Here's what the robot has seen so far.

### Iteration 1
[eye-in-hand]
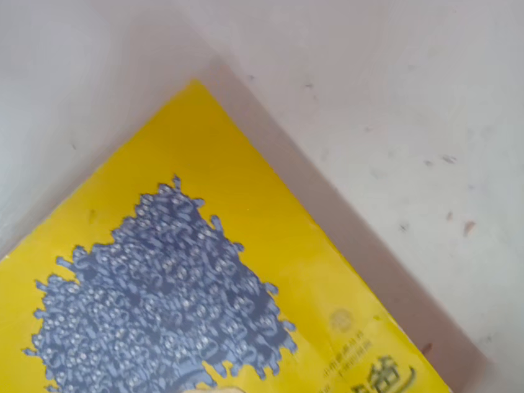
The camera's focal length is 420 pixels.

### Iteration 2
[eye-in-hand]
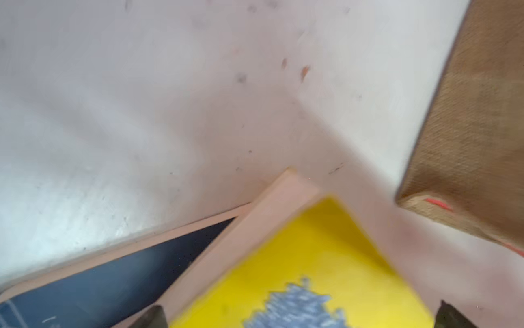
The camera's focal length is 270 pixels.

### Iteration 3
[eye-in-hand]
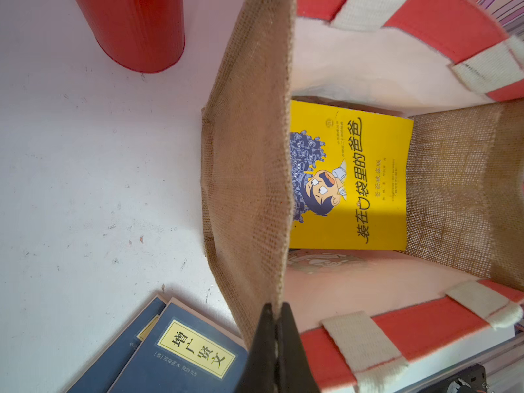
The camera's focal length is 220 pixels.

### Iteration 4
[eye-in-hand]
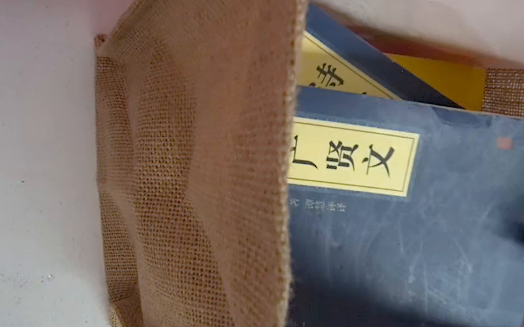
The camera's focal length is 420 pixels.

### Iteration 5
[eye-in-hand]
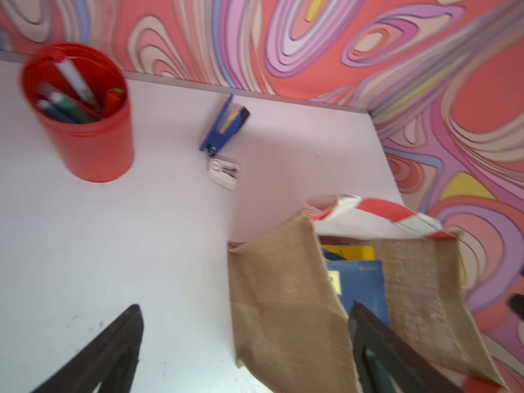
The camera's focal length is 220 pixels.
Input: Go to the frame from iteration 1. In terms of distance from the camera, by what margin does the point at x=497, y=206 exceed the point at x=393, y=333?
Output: Roughly 4.8 centimeters.
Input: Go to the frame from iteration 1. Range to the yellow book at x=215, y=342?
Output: Roughly 16.3 centimeters from the viewpoint.
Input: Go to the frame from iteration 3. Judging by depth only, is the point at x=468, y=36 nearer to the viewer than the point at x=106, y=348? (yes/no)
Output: yes
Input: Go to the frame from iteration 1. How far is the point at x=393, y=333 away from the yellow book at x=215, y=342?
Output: 7.1 centimeters or so.
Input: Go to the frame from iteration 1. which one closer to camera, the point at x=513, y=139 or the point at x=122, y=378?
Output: Pretty sure it's the point at x=122, y=378.
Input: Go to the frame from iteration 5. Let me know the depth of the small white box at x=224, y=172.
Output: That's 43.0 centimeters.
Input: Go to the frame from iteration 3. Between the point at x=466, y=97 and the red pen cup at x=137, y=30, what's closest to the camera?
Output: The point at x=466, y=97 sits closer.
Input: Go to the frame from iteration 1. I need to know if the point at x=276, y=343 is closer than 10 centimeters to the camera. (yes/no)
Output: no
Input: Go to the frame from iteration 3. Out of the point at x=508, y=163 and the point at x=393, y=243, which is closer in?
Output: The point at x=508, y=163.
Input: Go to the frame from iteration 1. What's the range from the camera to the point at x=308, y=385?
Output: 17.3 centimeters, roughly.
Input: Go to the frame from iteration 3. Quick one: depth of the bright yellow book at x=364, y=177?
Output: It's 25.1 centimeters away.
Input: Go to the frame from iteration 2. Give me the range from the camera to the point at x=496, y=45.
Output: The camera is 15.1 centimeters from the point at x=496, y=45.
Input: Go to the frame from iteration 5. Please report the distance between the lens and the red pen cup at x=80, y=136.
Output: The red pen cup at x=80, y=136 sits about 22.9 centimeters away.
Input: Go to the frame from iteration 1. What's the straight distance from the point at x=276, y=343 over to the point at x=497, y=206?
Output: I'd say 13.4 centimeters.
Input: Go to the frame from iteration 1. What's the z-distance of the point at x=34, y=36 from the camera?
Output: About 16.6 centimeters from the camera.
